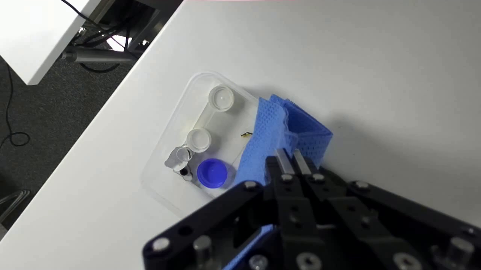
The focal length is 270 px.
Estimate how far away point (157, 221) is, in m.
0.40
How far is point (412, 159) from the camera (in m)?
0.31
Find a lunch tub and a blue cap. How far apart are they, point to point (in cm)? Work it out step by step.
Lunch tub: pixel (231, 129), depth ≈ 34.2 cm
Blue cap: pixel (212, 173), depth ≈ 35.8 cm
Offset in the image plane ≈ 6.3 cm
Depth offset = 35.8 - 34.2 = 1.6 cm
Total distance = √(offset in the image plane² + depth offset²) = √(6.3² + 1.6²) = 6.5 cm
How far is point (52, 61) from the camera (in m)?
0.56
